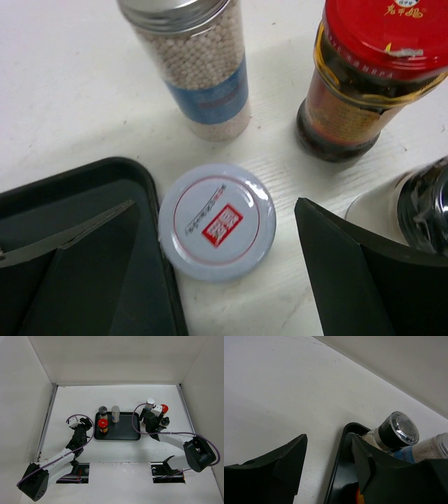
The distance from the camera to the round white lid at [217, 221] comes out to 140mm.
Between the surface at [224, 136] and the black-capped bottle at [420, 203], the lens is nearest to the black-capped bottle at [420, 203].
Between the surface at [381, 47] and the surface at [68, 19], the greater distance from the camera belongs to the surface at [68, 19].
Measured from the camera, the farther of the surface at [246, 125] and the surface at [432, 26] is the surface at [246, 125].
Of the surface at [180, 169] and the surface at [303, 237], the one nearer the lens is the surface at [303, 237].
